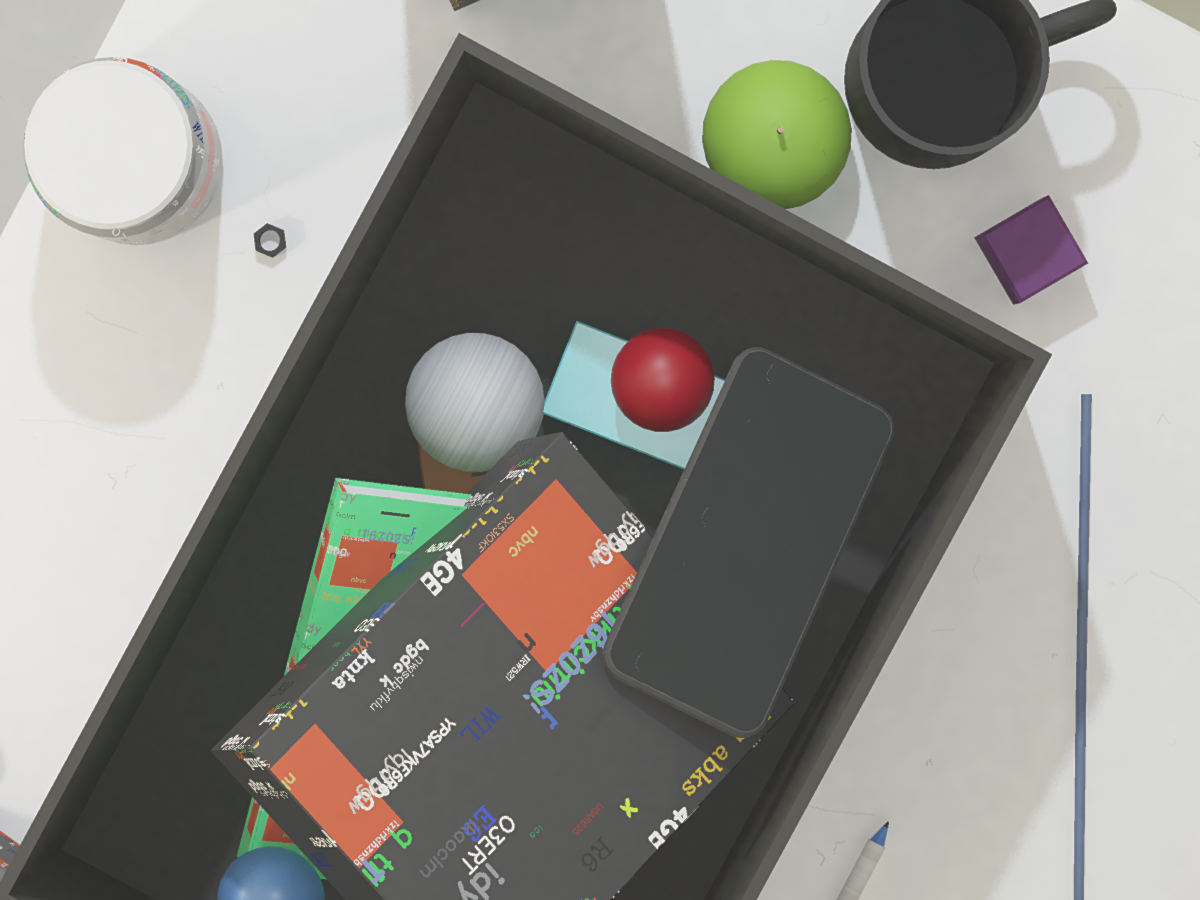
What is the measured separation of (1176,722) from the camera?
1836 millimetres

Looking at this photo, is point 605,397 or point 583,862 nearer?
point 583,862

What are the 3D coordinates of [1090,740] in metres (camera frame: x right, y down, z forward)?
(0.208, 0.123, 1.836)

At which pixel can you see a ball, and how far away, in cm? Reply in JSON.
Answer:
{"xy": [662, 380], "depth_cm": 175.6}

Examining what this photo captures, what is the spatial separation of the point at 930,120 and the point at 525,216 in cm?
17.6

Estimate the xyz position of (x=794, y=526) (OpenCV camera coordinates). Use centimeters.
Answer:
(7.7, 3.0, 169.9)

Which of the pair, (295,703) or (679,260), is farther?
(679,260)

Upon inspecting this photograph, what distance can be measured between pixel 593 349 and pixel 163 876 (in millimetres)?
290

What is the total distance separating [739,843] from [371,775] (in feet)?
0.740

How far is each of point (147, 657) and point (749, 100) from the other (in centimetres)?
33.6

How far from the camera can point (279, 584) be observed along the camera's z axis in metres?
1.832

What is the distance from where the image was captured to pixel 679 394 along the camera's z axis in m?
1.758

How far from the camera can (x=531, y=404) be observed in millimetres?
1747

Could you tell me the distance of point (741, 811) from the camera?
6.014 feet

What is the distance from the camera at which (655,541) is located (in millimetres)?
1687

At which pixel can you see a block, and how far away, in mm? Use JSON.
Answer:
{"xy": [1031, 250], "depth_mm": 1800}

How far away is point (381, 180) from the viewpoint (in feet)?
5.455

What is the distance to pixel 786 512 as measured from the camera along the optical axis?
5.576 feet
